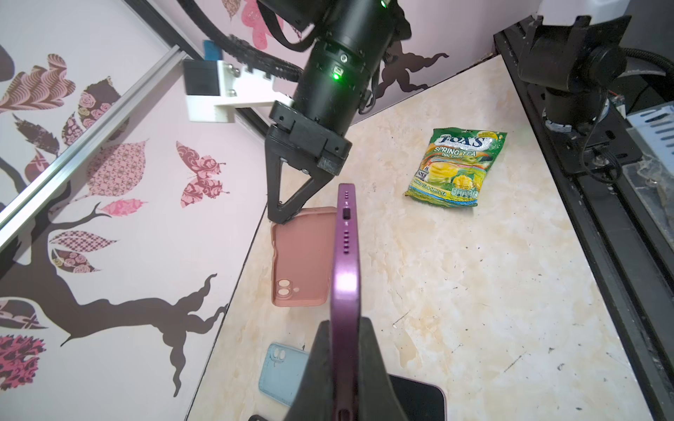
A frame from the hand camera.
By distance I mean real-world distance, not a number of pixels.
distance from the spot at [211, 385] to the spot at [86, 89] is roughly 67 centimeters
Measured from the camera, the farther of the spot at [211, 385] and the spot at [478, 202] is the spot at [211, 385].
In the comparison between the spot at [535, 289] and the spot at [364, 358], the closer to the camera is the spot at [364, 358].
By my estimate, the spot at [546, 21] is 28 centimeters from the camera.
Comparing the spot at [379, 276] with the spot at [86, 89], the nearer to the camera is the spot at [379, 276].
